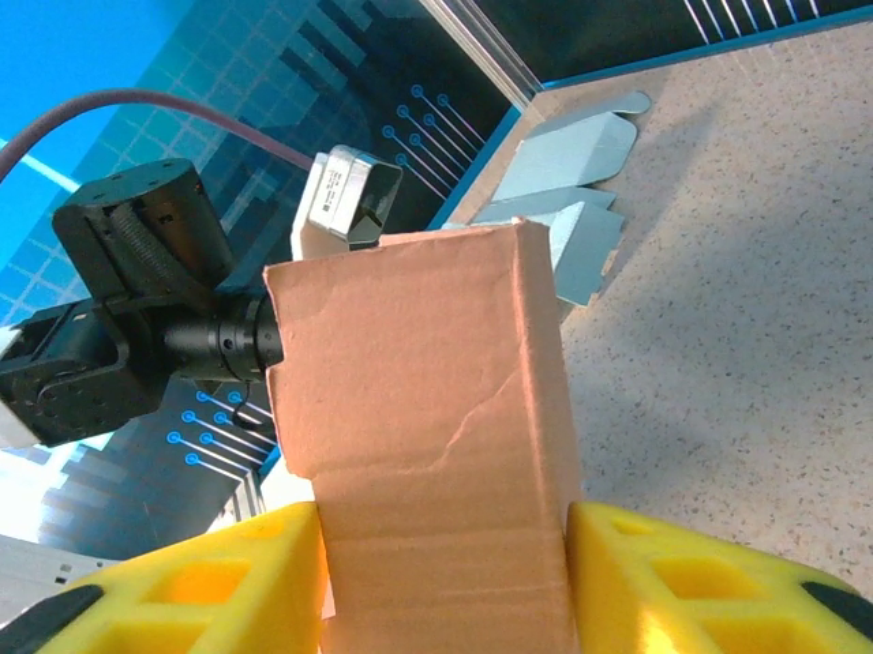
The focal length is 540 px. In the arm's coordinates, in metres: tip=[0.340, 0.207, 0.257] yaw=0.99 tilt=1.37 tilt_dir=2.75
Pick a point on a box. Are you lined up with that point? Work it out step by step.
Box: at (424, 410)
Spot straight below the gripper: (446, 530)
Offset right in the picture: about 0.011 m (as if seen from straight overhead; perspective puts the point's pixel left of the landing spot)
Offset up in the picture: about 0.010 m
Picture right, in the arm's axes = (cos(yaw), sin(yaw)) = (cos(0.99), sin(0.99)) = (0.549, 0.836)
Picture up, in the arm's axes = (-sin(yaw), cos(yaw)) = (-0.836, 0.549)
Move = offset right * picture right + offset up * picture up = 0.011 * (0.549, 0.836) + 0.010 * (-0.836, 0.549) = (-0.002, 0.015) m
New position = tip + move = (0.340, 0.207) + (-0.002, 0.015) = (0.338, 0.222) m
Length of the move = sqrt((-0.002)^2 + 0.015^2) = 0.015 m
Lined up (within 0.02 m)? 0.015 < 0.02, so yes
